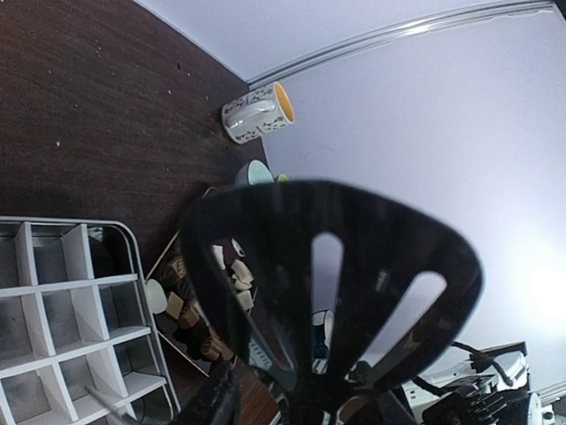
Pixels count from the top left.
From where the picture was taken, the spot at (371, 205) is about 8 cm away.
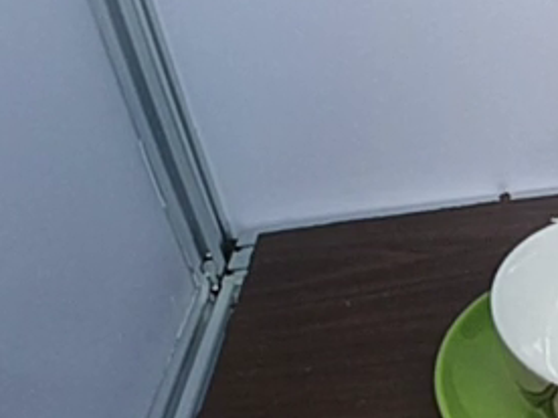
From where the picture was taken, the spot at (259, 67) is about 47 cm away.
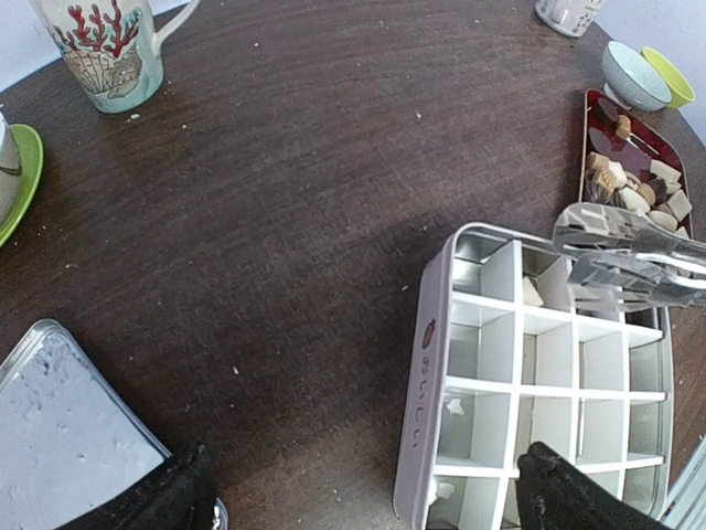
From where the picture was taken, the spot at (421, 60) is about 33 cm away.
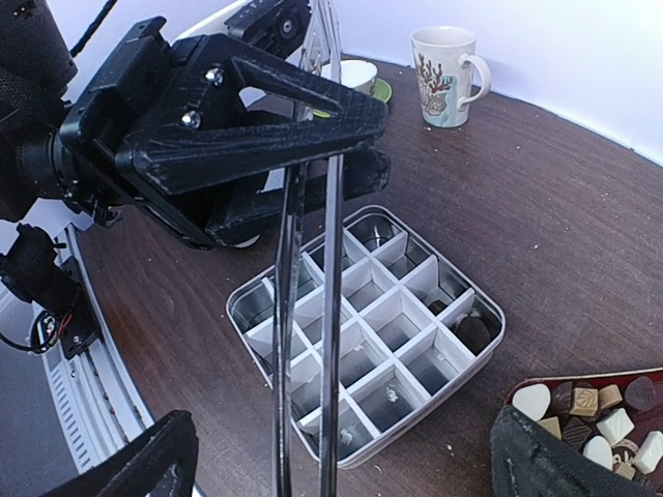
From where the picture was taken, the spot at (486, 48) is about 53 cm away.
